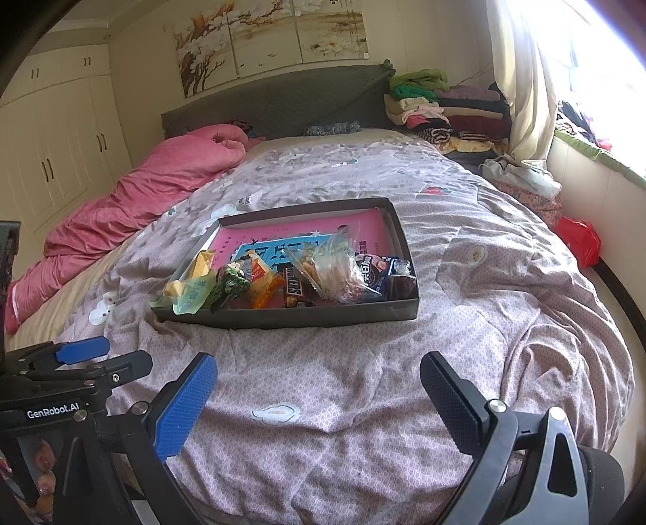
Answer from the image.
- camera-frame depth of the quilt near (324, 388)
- 19.4 cm
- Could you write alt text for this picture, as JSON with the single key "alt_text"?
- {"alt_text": "A robotic gripper in front of a bed with a patterned cover, where an open dark box with a pink inside holds several colourful packets."}
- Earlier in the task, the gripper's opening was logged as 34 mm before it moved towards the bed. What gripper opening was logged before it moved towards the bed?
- 34 mm
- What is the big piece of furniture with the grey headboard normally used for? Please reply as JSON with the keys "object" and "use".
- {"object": "bed", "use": "sleeping and resting"}
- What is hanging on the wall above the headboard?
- Three-panel picture of trees
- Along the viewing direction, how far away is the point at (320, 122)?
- 172.3 cm
